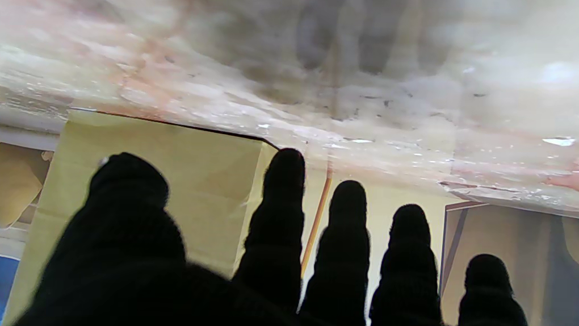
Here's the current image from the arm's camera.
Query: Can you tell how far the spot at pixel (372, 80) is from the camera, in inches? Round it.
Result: 5
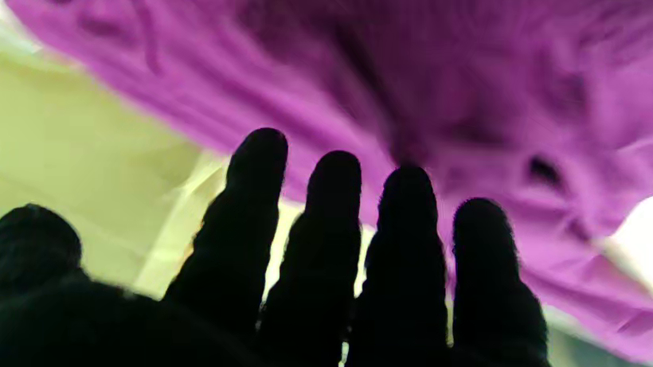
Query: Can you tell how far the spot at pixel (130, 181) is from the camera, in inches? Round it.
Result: 14
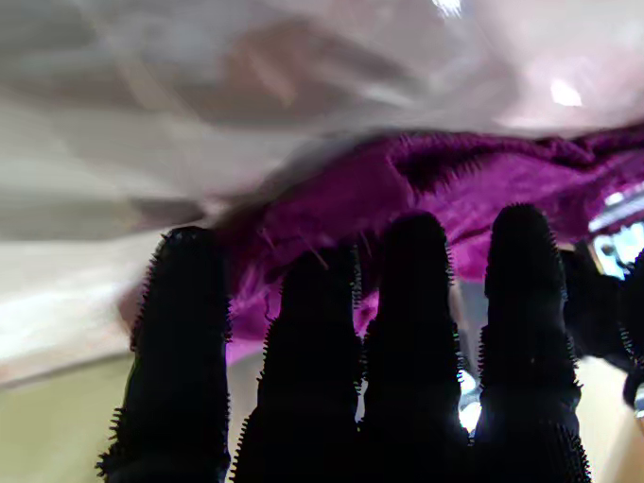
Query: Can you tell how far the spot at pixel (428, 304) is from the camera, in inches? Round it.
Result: 4
